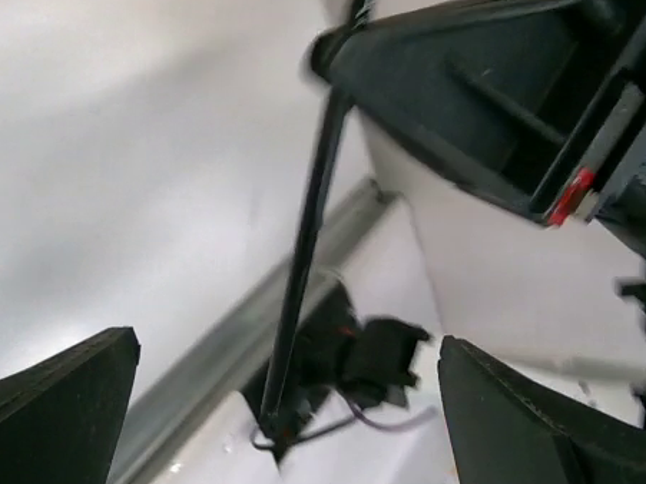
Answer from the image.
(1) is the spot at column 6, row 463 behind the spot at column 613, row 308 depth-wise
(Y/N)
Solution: N
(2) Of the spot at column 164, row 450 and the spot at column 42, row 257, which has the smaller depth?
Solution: That would be the spot at column 42, row 257.
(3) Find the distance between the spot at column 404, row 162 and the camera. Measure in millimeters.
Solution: Roughly 787 mm from the viewpoint.
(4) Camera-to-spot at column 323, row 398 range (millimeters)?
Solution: I'd say 654 mm.
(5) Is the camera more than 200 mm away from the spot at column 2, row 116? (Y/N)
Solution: Y
